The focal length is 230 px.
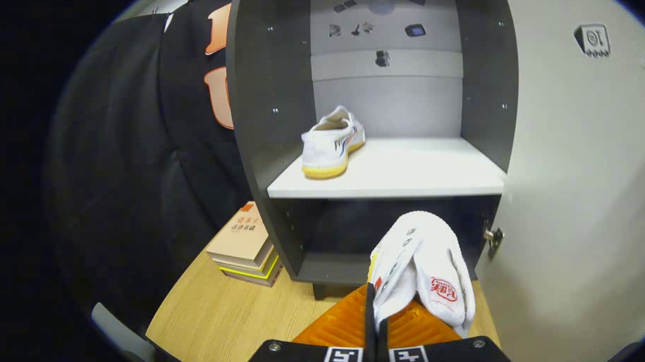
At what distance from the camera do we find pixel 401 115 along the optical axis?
48.9 cm

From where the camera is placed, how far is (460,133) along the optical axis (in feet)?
1.521

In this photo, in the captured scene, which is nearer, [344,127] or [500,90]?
[500,90]

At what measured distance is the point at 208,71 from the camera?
2.287 ft

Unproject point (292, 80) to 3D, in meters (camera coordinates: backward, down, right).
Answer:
(-0.394, -0.213, -0.065)

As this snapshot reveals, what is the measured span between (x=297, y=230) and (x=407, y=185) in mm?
222

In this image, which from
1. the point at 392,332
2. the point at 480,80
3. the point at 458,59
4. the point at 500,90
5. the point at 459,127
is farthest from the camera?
the point at 459,127

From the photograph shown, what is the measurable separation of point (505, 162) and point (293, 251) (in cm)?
37.1

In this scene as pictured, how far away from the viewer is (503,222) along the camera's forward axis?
0.223 m

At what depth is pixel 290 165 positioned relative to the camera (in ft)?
1.284

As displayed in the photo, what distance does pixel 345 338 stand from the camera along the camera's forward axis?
7.9 centimetres

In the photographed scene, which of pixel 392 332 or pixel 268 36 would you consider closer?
pixel 392 332

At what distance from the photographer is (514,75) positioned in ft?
0.614

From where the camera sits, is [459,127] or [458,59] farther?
[459,127]

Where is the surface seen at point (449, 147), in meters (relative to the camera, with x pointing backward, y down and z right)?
(-0.390, -0.077, 0.239)

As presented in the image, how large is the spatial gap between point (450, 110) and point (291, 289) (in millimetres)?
594

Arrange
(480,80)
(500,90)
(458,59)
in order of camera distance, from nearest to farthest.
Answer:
(500,90), (480,80), (458,59)

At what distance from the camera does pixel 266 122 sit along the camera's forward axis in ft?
1.055

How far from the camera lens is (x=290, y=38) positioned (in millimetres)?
355

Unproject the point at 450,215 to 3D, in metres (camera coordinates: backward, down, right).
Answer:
(-0.439, 0.087, 0.275)

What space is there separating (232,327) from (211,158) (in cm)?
72.3

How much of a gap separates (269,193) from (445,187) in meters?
0.231

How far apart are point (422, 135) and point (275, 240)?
1.358 feet
